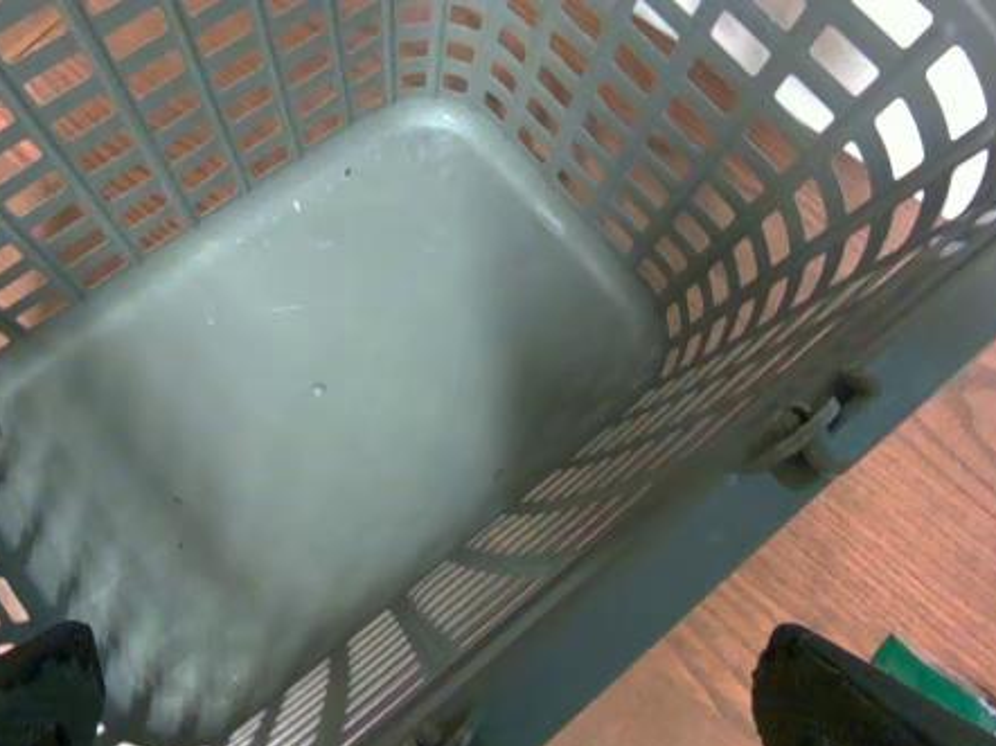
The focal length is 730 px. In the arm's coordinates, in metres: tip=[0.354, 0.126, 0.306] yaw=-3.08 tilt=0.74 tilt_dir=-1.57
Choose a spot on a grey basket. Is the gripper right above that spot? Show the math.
Grey basket: pixel (614, 210)
Going straight down, the gripper lands at: (384, 633)
Gap right in the image ≈ 0.117 m
Gap up in the image ≈ 0.218 m
Image right, in the arm's axes = (cos(yaw), sin(yaw)) = (cos(-3.08), sin(-3.08)) = (-0.998, -0.062)
Image up, in the arm's axes = (-sin(yaw), cos(yaw)) = (0.062, -0.998)
Move = gap right × image right + gap up × image up = 0.117 × (-0.998, -0.062) + 0.218 × (0.062, -0.998) = (-0.103, -0.225) m
Target = tip + move = (0.354, 0.126) + (-0.103, -0.225) = (0.251, -0.099) m
Length of the move = √((-0.103)² + (-0.225)²) = 0.247 m
Lined up (within 0.02 m)? 0.247 ≥ 0.02, so no
